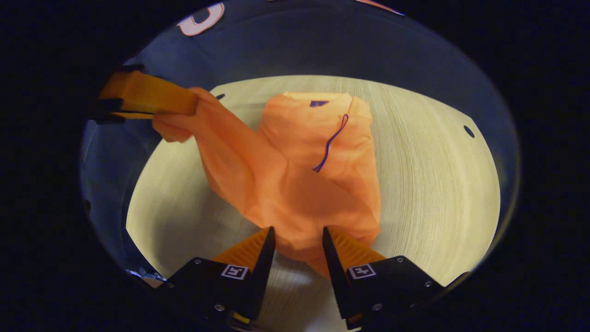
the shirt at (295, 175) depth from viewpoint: 17 centimeters
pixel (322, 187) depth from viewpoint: 17 centimeters
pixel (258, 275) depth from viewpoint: 6 centimeters
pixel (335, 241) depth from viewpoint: 11 centimeters
